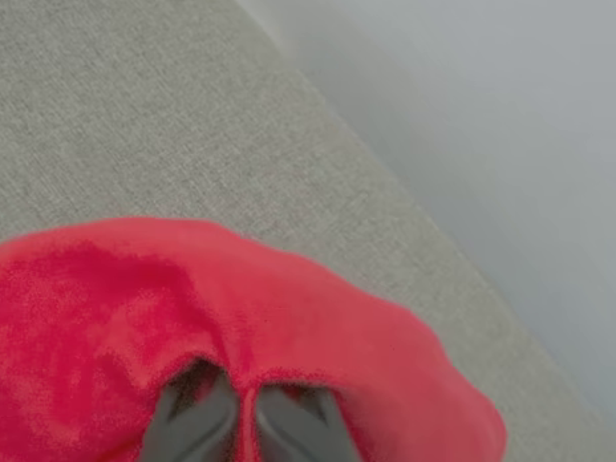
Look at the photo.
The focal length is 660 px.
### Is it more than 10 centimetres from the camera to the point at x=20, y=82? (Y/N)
Y.

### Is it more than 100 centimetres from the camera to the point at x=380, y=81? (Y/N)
N.

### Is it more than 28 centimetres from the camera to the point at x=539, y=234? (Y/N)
Y.

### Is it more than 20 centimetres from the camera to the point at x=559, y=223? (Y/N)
Y.

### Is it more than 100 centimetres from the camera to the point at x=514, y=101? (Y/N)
N.

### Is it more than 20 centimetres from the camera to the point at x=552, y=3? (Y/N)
Y.

